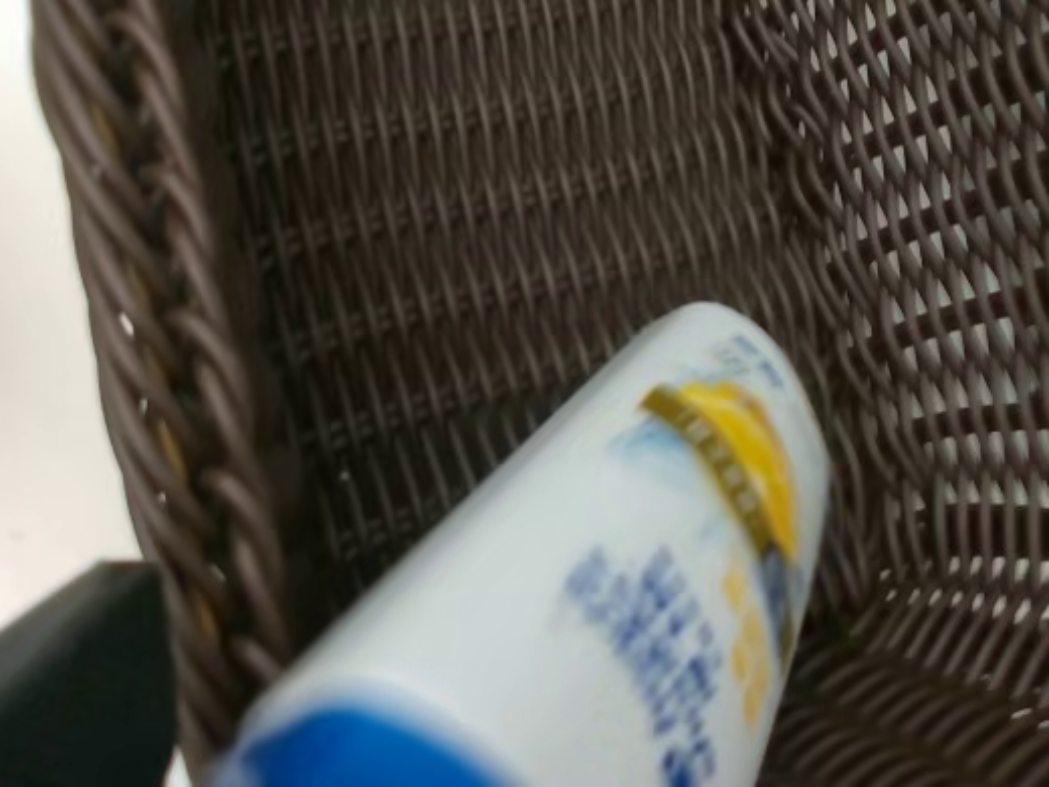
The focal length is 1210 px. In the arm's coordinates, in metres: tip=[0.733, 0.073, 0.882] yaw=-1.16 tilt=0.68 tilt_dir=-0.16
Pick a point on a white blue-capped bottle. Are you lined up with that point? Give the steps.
White blue-capped bottle: pixel (620, 547)
Spot straight below the gripper: (497, 598)
Gap right in the picture ≈ 0.022 m
Gap up in the picture ≈ 0.006 m
Picture right, in the arm's axes = (cos(yaw), sin(yaw)) = (cos(-1.16), sin(-1.16)) = (0.399, -0.917)
Picture up, in the arm's axes = (-sin(yaw), cos(yaw)) = (0.917, 0.399)
Move = gap right · picture right + gap up · picture up = 0.022 · (0.399, -0.917) + 0.006 · (0.917, 0.399) = (0.014, -0.018) m
Goal = tip + move = (0.733, 0.073) + (0.014, -0.018) = (0.747, 0.055) m
Distance to move = √(0.014² + (-0.018)²) = 0.023 m
Lined up (within 0.02 m)? 0.023 ≥ 0.02, so no
